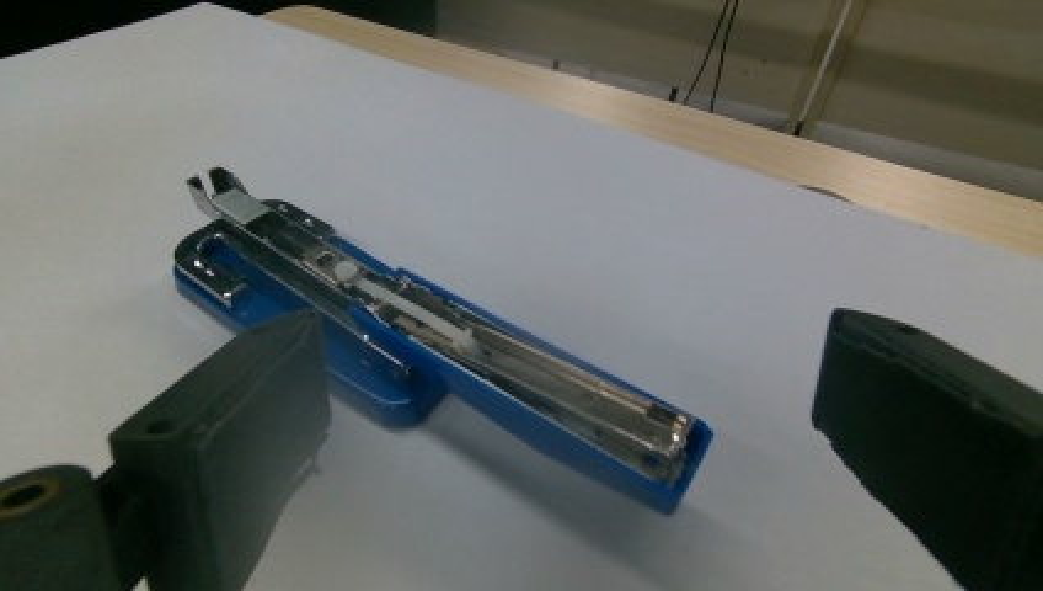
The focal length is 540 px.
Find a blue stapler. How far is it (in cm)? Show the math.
Pixel: (419, 348)
Opposite edges: (390, 425), (456, 298)
Size in pixels = √((456 - 390)² + (425 - 298)²) = 143 px
Physical size ≈ 4.6 cm
Depth = focal length · physical size / size in pixels = 540 · 4.6 / 143 = 17.4 cm
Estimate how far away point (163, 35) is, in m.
0.43
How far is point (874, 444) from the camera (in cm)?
8.0
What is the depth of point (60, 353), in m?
0.20
